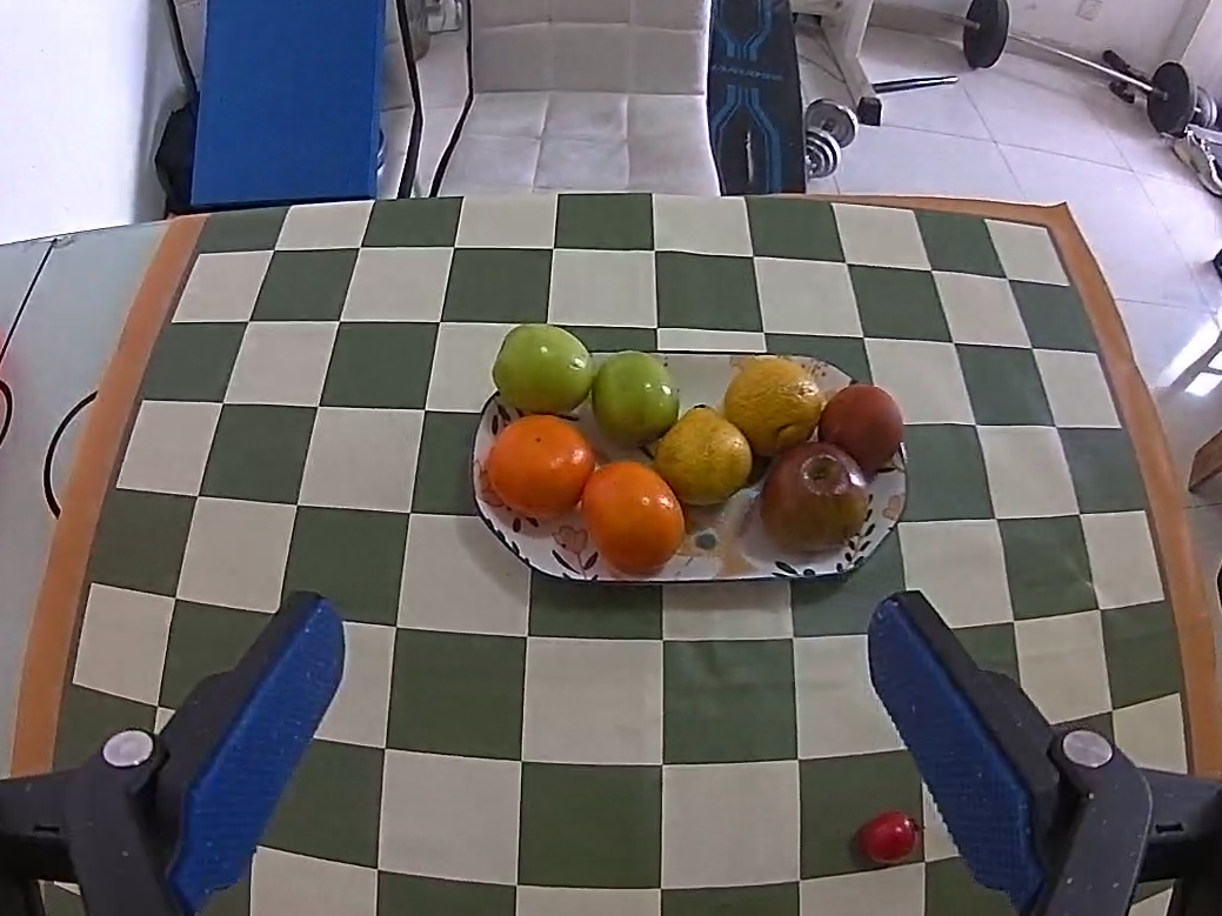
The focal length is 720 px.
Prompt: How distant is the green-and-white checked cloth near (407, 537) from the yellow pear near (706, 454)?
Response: 7.4 inches

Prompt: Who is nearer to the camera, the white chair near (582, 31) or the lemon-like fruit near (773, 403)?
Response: The lemon-like fruit

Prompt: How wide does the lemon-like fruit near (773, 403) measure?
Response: 2.2 inches

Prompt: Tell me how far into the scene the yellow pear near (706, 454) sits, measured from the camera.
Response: 15.5 inches

